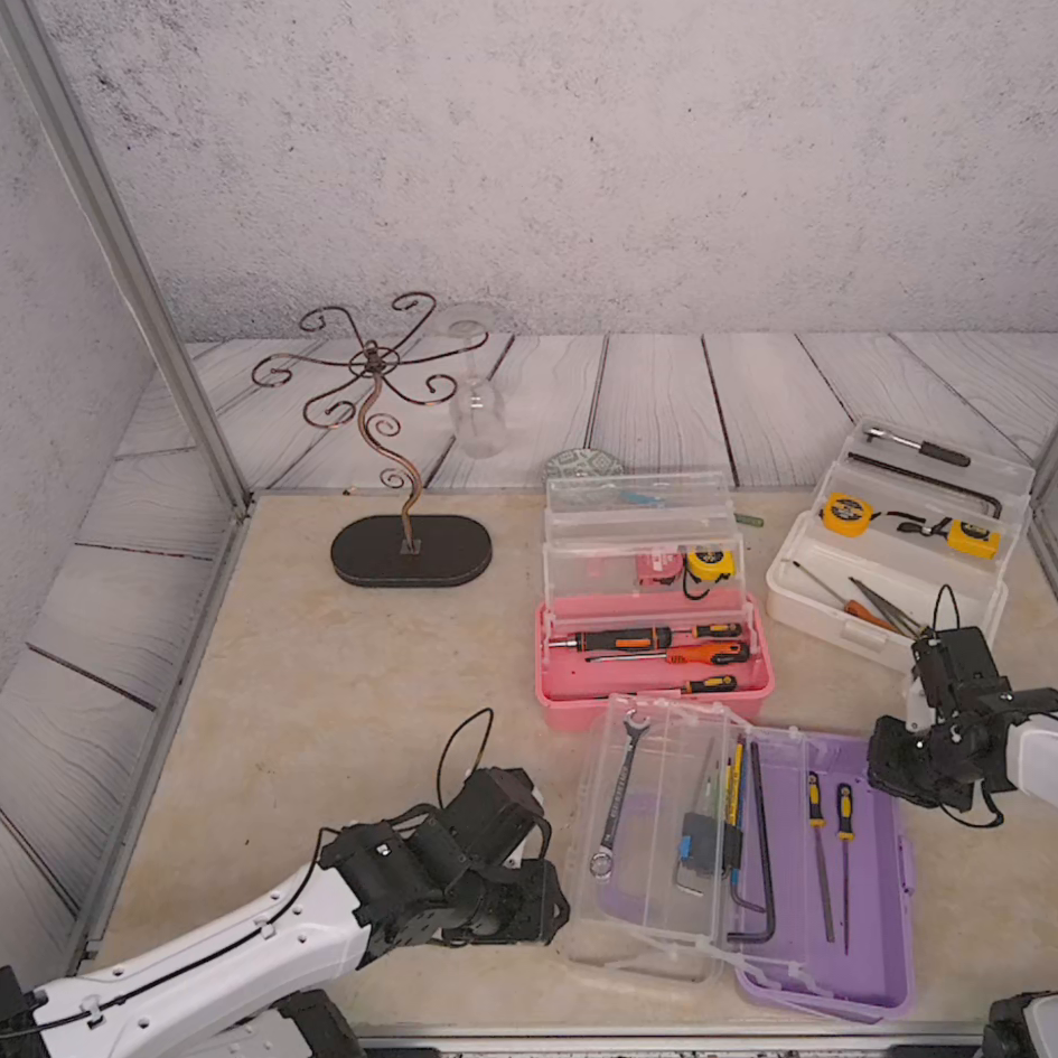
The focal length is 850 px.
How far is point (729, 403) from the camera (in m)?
1.163
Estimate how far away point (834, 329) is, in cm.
107.4
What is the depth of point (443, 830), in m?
0.631
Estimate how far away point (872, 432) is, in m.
1.139
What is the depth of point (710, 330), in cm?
107.7
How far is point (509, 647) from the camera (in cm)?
106.5
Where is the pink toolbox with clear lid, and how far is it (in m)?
(644, 591), 1.029 m
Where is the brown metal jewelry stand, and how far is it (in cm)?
(402, 551), 114.4 cm
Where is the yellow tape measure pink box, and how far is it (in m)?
(722, 565), 1.026 m
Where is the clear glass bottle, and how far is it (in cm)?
(478, 413), 106.0 cm
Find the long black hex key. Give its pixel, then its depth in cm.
(995, 505), 105.9 cm
